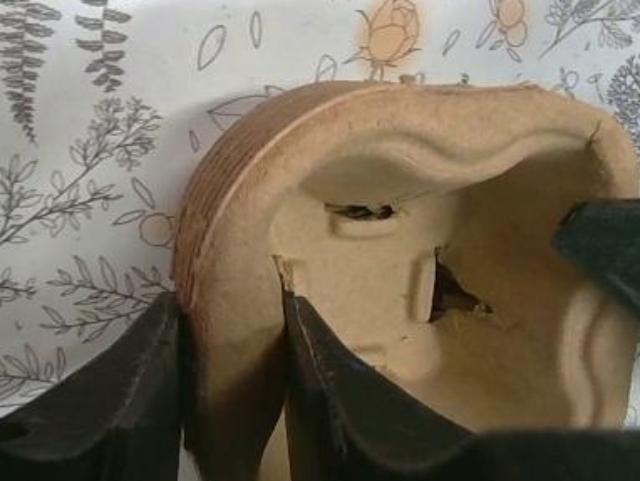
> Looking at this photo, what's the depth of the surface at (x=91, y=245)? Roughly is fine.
16 cm
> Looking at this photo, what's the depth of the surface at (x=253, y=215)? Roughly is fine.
11 cm
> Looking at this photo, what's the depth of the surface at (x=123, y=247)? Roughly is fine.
17 cm
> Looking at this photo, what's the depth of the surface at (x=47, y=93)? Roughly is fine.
15 cm
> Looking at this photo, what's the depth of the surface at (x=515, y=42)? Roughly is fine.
21 cm
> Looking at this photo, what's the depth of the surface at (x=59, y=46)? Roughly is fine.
15 cm
